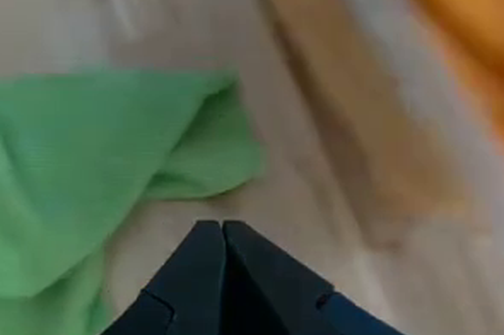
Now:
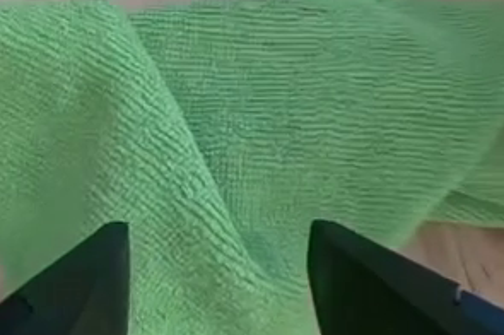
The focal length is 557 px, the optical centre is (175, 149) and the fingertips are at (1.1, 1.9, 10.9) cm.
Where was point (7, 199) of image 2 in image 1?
out of view
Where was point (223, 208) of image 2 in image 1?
[19, 187]
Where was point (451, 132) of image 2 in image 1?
[152, 141]
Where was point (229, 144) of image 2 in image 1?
[27, 154]
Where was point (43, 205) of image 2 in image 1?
out of view
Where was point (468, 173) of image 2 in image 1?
[163, 163]
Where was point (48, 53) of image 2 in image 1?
out of view
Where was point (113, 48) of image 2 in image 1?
out of view
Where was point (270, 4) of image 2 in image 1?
[57, 78]
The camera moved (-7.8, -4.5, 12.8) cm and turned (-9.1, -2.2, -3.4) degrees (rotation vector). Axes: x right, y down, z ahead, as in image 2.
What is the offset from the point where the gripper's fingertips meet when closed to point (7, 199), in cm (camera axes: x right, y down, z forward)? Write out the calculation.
Same point in image 1: out of view, so can't triangulate
Depth ≈ 15.6 cm
Right of the camera = (x − centre x) × depth / focal length = (7 − 175) × 15.6 / 557 = -4.7 cm
Down from the camera = (y − centre y) × depth / focal length = (199 − 149) × 15.6 / 557 = 1.4 cm
From the fingertips = (right, down, depth) − fingertips = (-4.7, 1.4, 15.6) − (1.1, 1.9, 10.9) = (-5.8, -0.5, 4.7) cm
Is that point where the fingertips would close? no
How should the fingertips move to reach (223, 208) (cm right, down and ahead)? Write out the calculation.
Same point in image 1: (19, 187)
Lens distortion: small
Without the rotation = (19, 187) rotated by (9.1, 2.2, 3.4) degrees = (42, 90)
Parallax in x = 42 − 223 = -181 px
Pixels from centre = 42 − 175 = -133 px
Depth = (focal length × move right − pixels from centre × move ahead) / parallax = (557 × (-7.8) − (-133) × 12.8) / (-181) = (-4344.6 − (-1702.4)) / (-181) = -2642.2 / (-181) = 14.6 cm
Right of the camera = (x − centre x) × depth / focal length = (223 − 175) × 14.6 / 557 = 1.3 cm
Down from the camera = (y − centre y) × depth / focal length = (208 − 149) × 14.6 / 557 = 1.5 cm
From the fingertips = (right, down, depth) − fingertips = (1.3, 1.5, 14.6) − (1.1, 1.9, 10.9) = (0.2, -0.4, 3.7) cm
Is that point where the fingertips would close? no
